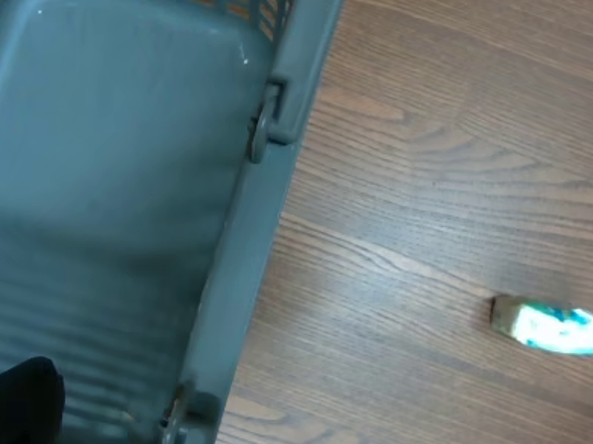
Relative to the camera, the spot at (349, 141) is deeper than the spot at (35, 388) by 0.355 meters.
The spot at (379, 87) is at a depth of 0.442 meters.
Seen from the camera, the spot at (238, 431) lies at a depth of 0.427 meters.
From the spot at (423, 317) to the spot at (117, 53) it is 0.344 meters.
